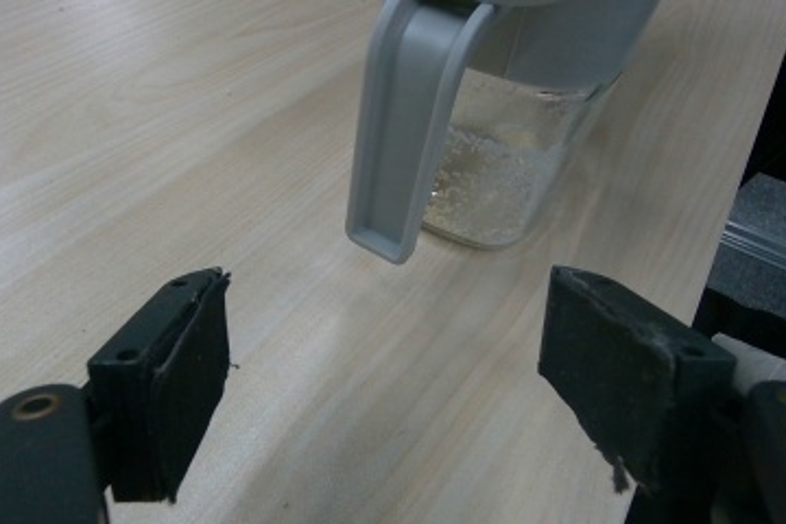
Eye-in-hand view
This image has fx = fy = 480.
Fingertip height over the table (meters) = 0.043
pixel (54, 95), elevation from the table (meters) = 0.000
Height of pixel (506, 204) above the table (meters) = 0.025
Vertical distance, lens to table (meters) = 0.136
